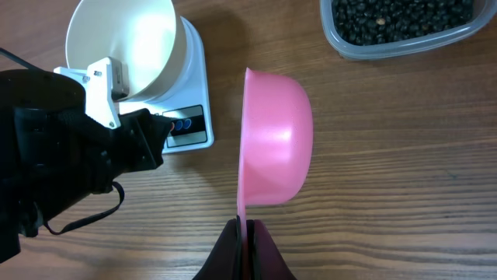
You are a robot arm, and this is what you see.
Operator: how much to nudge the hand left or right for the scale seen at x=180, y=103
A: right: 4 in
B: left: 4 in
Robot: B
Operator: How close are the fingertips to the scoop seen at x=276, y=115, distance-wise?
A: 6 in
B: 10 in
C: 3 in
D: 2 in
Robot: D
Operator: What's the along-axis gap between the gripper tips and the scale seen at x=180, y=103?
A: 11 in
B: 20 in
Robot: A
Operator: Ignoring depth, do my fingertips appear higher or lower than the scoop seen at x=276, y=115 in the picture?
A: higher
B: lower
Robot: B
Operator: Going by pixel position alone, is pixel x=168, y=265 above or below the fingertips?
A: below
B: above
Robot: A
